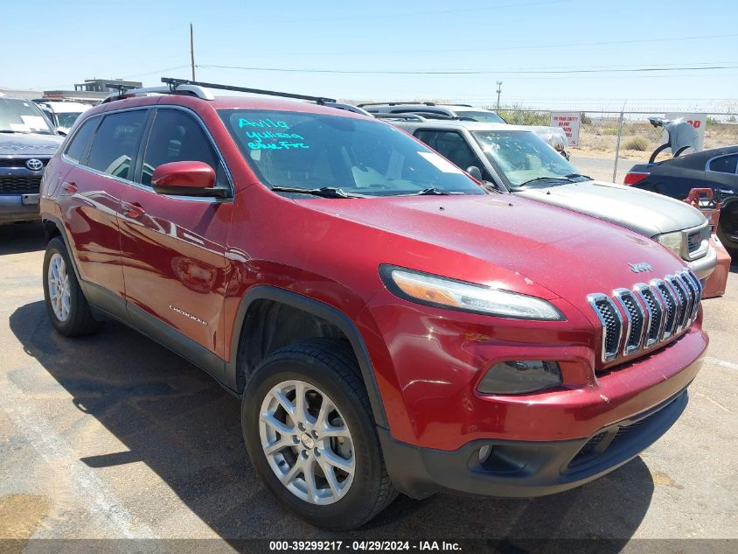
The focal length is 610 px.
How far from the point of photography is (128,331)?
5013mm

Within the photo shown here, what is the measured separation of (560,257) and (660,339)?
1.78 ft

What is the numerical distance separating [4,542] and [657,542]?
2.70 m

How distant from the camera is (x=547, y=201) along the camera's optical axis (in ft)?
19.1

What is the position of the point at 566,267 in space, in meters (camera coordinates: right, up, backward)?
(0.76, 0.04, -2.36)

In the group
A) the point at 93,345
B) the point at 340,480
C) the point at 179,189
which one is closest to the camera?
the point at 340,480

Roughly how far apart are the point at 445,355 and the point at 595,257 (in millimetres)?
873

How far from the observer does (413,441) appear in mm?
2144

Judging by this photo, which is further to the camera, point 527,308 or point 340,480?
point 340,480

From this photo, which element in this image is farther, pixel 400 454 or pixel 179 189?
pixel 179 189

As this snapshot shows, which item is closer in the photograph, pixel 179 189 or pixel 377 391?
pixel 377 391

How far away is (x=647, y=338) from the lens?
240cm

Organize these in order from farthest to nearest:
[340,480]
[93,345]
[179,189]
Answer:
[93,345] → [179,189] → [340,480]

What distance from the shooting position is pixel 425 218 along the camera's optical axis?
2.74 metres

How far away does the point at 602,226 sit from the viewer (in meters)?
3.06

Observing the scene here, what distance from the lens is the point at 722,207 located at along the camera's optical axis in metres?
7.81

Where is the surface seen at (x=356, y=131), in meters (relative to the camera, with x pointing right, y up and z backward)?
(-0.08, 0.89, -3.77)

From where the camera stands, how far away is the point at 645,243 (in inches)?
117

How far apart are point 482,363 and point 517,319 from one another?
0.20 meters

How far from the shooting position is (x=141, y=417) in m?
3.60

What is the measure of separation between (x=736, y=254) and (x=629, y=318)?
300 inches

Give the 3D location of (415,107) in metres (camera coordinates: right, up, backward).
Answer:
(0.73, 2.65, -9.59)

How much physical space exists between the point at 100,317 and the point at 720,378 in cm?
456
